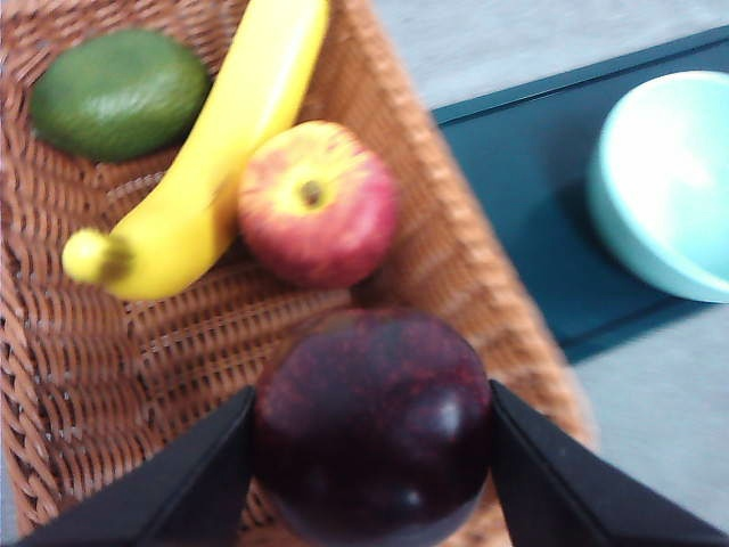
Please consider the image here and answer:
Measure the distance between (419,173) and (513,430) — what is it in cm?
16.0

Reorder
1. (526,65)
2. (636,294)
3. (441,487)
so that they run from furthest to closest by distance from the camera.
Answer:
(526,65) → (636,294) → (441,487)

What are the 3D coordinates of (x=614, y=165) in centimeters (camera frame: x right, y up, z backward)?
(11.6, 5.2, -25.0)

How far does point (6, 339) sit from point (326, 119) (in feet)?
0.616

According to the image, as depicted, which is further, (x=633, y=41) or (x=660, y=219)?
(x=633, y=41)

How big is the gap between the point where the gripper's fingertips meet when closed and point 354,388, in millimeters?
25

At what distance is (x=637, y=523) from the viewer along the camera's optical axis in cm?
6.9

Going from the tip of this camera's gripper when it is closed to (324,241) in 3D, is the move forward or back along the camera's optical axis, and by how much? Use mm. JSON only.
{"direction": "forward", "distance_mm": 84}

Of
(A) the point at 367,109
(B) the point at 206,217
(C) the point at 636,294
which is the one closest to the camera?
(B) the point at 206,217

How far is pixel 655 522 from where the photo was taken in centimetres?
6.9

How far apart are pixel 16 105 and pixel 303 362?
0.231 meters

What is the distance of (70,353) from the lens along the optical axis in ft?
0.692

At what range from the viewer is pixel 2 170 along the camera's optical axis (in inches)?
8.83

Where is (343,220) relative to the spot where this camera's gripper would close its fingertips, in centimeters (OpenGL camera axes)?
(-1.3, 5.1, -8.6)

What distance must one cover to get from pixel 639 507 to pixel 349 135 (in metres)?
0.182

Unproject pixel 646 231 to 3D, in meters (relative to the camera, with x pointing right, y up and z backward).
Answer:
(0.122, 0.019, -0.233)

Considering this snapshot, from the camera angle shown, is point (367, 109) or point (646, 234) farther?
point (367, 109)

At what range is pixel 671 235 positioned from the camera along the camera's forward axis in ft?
0.975

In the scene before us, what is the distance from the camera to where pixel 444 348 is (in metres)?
0.108

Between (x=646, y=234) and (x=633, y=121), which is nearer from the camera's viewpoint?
(x=646, y=234)

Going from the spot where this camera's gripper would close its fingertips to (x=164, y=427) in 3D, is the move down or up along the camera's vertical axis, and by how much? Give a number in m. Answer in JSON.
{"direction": "down", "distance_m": 0.040}

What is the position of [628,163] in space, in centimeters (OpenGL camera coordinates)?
(14.6, 6.3, -29.7)

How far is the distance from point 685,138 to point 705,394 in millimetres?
143

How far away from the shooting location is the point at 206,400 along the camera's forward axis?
243 millimetres

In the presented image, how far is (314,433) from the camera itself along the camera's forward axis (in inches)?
3.81

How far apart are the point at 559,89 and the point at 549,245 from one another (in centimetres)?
11.1

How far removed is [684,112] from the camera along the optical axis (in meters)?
0.284
